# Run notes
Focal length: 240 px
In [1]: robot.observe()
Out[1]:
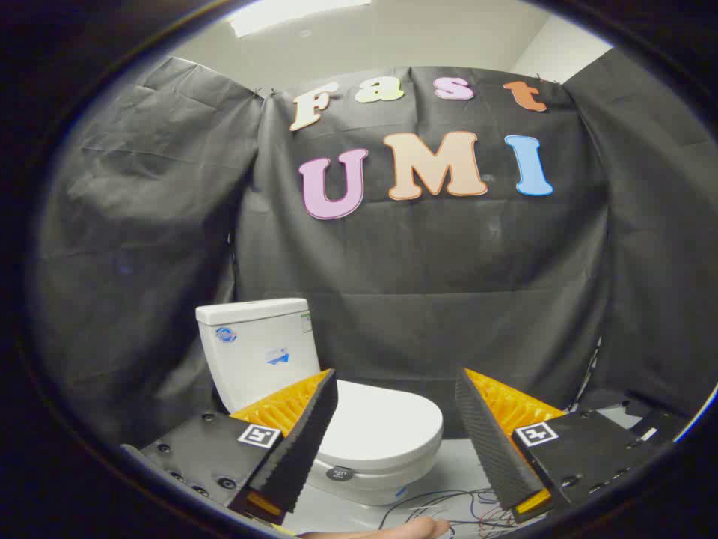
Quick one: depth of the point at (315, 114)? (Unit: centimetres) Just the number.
92
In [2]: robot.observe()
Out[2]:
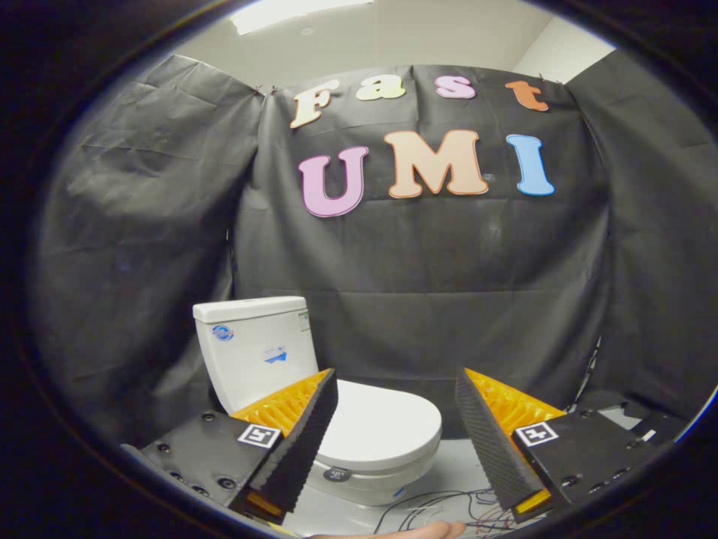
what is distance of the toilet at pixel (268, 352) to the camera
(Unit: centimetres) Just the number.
60
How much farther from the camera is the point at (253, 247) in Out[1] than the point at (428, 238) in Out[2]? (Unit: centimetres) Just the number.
19
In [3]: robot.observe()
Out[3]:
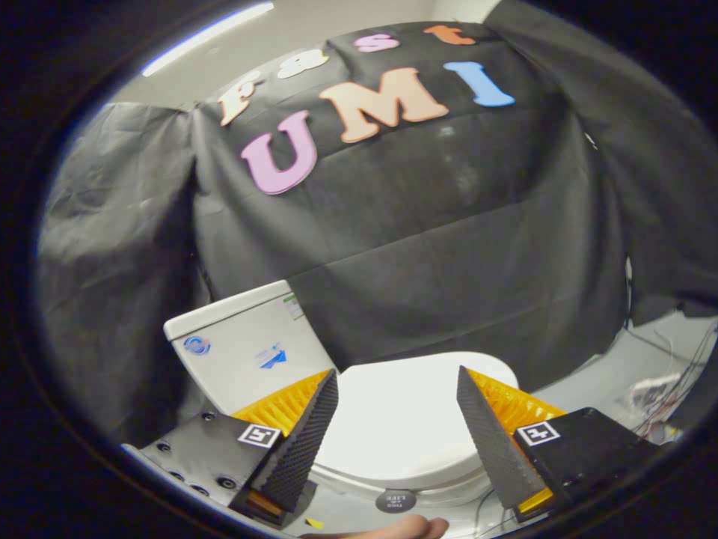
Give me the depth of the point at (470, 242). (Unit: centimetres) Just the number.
63
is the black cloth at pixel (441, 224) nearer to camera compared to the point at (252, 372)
no
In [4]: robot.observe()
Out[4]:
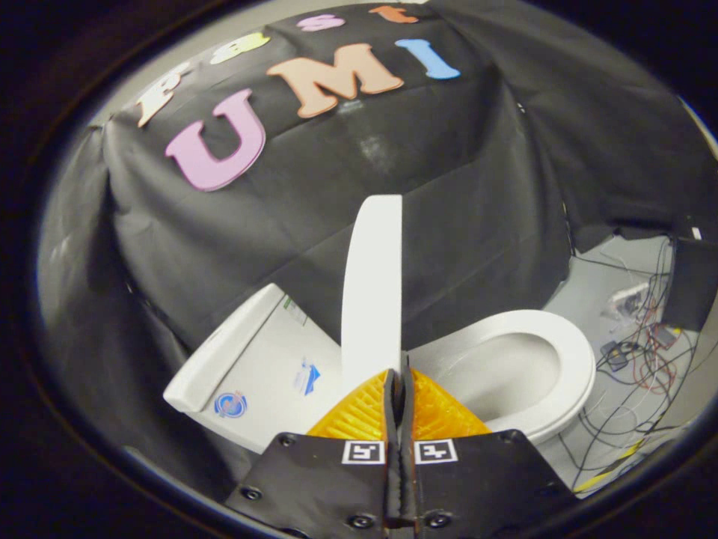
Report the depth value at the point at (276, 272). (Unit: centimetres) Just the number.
63
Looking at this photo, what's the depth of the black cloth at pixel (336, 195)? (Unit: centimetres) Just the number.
61
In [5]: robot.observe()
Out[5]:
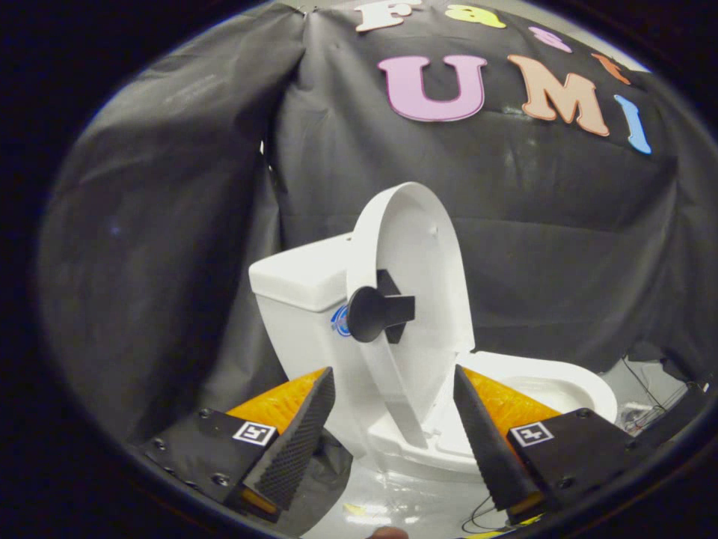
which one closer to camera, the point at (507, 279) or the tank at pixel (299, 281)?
tank at pixel (299, 281)
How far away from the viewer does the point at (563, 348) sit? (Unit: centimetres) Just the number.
61
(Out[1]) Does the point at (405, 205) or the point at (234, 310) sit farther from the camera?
point at (405, 205)
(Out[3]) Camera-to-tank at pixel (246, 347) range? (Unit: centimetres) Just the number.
44
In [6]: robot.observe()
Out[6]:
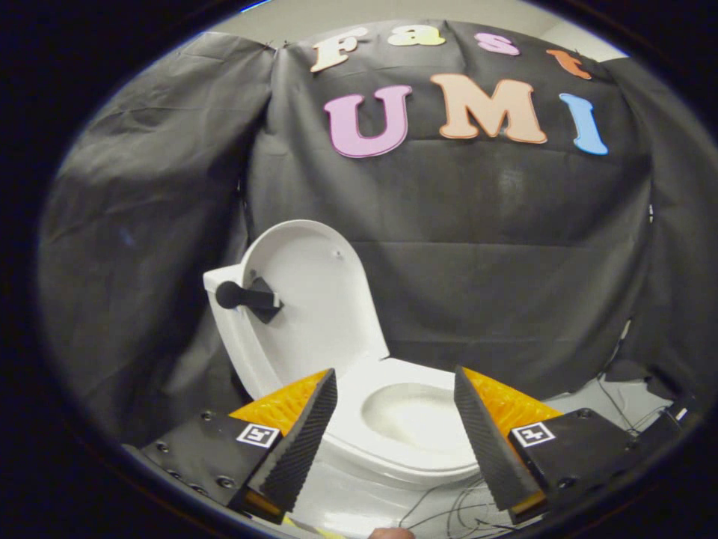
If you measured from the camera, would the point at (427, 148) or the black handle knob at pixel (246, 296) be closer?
black handle knob at pixel (246, 296)
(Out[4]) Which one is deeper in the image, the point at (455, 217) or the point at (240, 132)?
point at (455, 217)
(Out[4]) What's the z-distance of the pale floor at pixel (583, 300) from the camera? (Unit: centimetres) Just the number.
65
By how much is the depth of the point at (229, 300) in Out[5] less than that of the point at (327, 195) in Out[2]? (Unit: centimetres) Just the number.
41
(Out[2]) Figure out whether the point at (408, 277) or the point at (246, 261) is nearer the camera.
point at (408, 277)
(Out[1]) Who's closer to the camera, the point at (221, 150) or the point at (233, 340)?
point at (233, 340)
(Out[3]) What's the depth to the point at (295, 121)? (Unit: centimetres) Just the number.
68
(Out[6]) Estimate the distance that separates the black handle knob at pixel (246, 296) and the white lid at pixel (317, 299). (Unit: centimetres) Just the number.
21
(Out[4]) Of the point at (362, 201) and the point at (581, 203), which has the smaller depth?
point at (362, 201)
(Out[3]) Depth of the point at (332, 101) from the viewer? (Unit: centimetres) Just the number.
63
